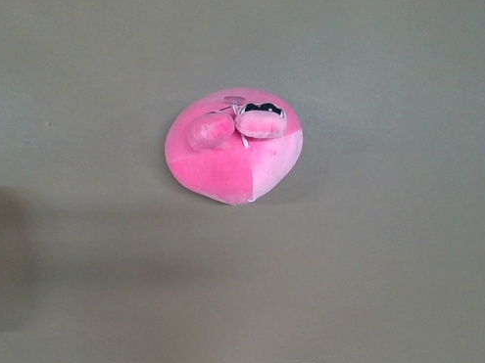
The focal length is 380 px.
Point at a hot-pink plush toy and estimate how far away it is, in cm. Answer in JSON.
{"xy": [234, 143], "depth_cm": 43.1}
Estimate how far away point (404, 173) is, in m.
0.58
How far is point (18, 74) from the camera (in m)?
0.57
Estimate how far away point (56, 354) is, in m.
0.67
